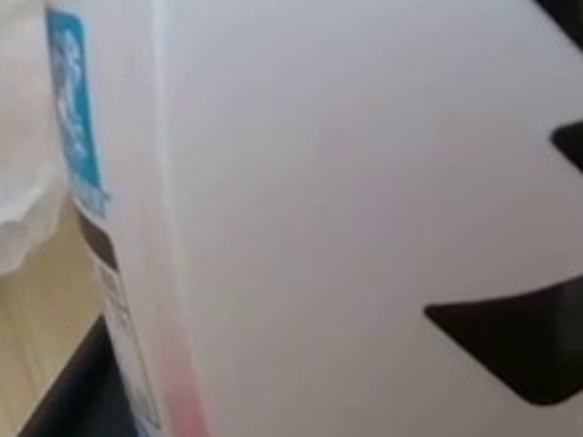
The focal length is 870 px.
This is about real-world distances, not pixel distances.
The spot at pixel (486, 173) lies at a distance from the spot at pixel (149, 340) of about 27 mm.
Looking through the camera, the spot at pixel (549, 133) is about 54 mm away.
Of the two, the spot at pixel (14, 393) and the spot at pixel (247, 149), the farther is the spot at pixel (14, 393).
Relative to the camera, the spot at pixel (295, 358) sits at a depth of 60 mm.
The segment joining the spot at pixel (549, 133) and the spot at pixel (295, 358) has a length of 23 mm.
